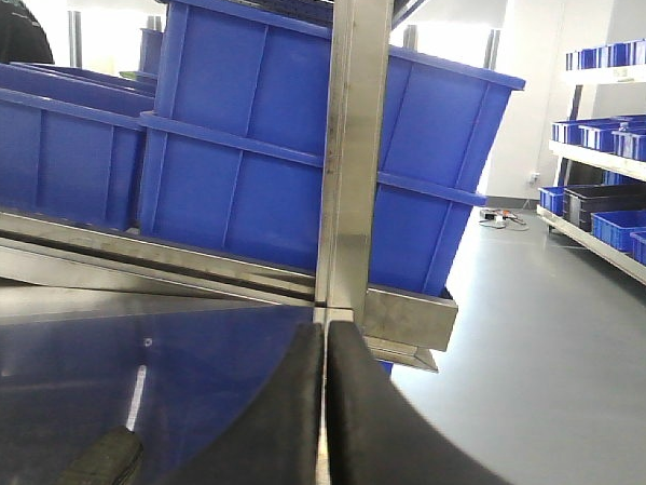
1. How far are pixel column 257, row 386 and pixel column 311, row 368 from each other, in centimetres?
41 cm
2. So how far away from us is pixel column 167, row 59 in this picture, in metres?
0.67 m
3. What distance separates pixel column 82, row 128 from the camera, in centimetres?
75 cm
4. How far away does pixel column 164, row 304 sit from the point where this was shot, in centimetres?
65 cm
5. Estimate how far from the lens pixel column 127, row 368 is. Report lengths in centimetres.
51 cm
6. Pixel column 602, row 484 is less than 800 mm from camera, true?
No
